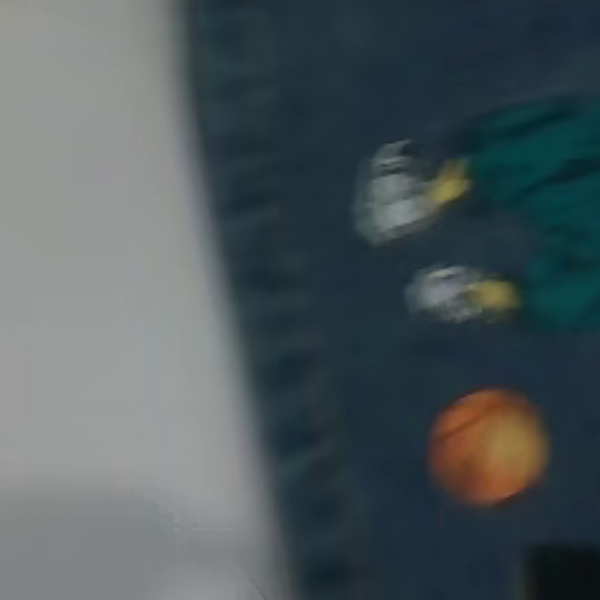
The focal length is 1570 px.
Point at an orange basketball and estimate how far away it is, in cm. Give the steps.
Pixel: (485, 444)
Edges: (429, 448), (550, 448)
Size in the image = 550 − 429 = 121 px
True size ≈ 2.8 cm
Distance from the camera = focal length × true size ÷ size in the image = 1570 × 2.8 ÷ 121 = 36.3 cm
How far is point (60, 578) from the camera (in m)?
0.353
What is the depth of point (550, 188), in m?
0.382
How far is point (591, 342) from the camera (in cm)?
37.5
